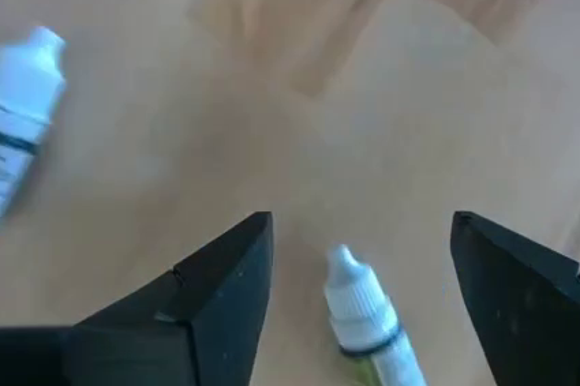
What 3D move, in the hand's own frame, puts the fingertips on the white cap at pixel (10, 96)? Answer in a sentence.
Move the gripper 3.2 inches left, 1.4 inches up and 0.0 inches back.
